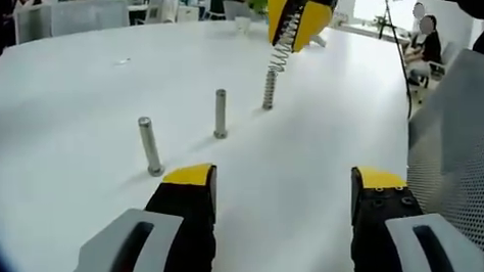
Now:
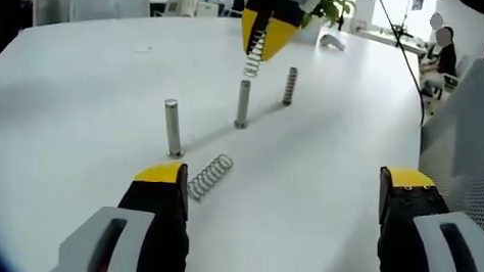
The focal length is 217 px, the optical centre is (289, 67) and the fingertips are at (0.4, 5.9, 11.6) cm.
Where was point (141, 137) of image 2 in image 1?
[124, 152]
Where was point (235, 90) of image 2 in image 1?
[212, 100]
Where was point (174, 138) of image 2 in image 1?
[151, 156]
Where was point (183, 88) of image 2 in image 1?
[163, 99]
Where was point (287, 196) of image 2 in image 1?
[270, 206]
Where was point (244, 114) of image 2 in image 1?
[223, 123]
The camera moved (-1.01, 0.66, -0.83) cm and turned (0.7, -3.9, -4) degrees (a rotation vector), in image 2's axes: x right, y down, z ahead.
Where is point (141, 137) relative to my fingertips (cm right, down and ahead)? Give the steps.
Match in image 1: (124, 152)
Lens distortion: too large to triangulate
Estimated depth ≈ 17.9 cm
Right of the camera ≈ -15.5 cm
Down from the camera ≈ 7.3 cm
From the fingertips = (right, down, depth) - fingertips = (-15.5, 7.3, 17.9) - (0.4, 5.9, 11.6) = (-15.9, 1.4, 6.3) cm
Between the fingers? no
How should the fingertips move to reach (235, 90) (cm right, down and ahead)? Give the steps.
Match in image 1: (212, 100)
Lens distortion: small
Corrected for the turn = (212, 100) rotated by (-0.7, 3.9, 4) degrees = (226, 97)
Disparity in x = 226 - 235 = -9 px, too small to triangulate
Estimated depth ≈ 34.5 cm
Right of the camera ≈ -8.9 cm
Down from the camera ≈ 3.7 cm
From the fingertips = (right, down, depth) - fingertips = (-8.9, 3.7, 34.5) - (0.4, 5.9, 11.6) = (-9.3, -2.2, 22.9) cm
Between the fingers? no
